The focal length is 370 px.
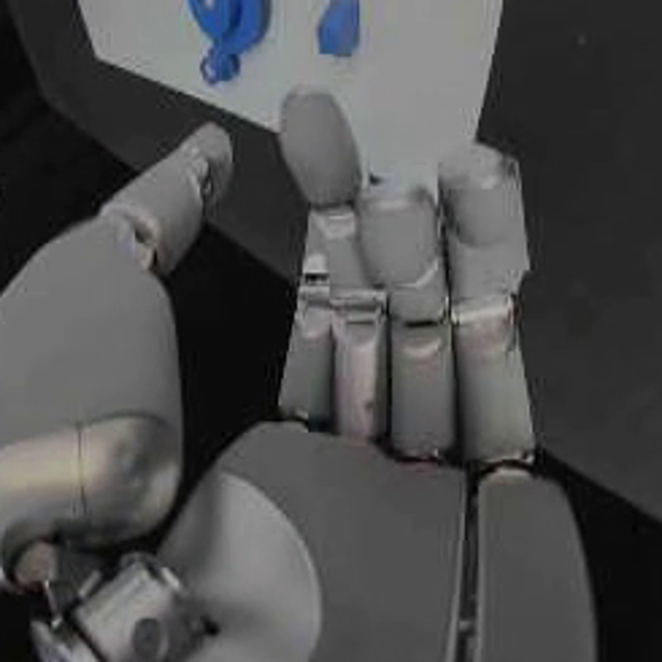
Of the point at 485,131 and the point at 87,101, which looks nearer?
the point at 485,131

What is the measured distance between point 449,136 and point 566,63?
6.3 cm

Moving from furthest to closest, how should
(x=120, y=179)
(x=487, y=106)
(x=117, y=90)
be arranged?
(x=120, y=179) → (x=117, y=90) → (x=487, y=106)

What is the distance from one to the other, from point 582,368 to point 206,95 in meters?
0.302

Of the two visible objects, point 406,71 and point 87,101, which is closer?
point 406,71

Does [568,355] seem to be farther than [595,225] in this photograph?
Yes

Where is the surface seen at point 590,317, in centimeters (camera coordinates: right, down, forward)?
(14.9, 0.2, 18.7)

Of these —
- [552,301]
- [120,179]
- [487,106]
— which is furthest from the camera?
[120,179]

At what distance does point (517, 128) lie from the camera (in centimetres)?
14.5

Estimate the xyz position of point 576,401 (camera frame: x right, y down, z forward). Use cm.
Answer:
(17.3, 4.8, 23.5)

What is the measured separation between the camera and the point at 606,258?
159mm

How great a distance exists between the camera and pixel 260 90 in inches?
8.10

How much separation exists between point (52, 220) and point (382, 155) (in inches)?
33.02

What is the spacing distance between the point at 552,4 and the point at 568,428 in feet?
0.788

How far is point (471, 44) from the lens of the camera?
0.128 metres

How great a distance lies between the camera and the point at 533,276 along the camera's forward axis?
0.637ft

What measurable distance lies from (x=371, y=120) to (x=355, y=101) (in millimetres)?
12

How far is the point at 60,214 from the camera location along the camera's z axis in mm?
687

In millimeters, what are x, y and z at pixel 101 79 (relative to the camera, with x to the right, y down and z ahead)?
(-256, -215, 313)

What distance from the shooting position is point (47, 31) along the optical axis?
1.035 ft

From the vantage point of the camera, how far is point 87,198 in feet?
2.320

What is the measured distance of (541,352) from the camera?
0.225 meters

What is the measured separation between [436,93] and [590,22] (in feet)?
0.242
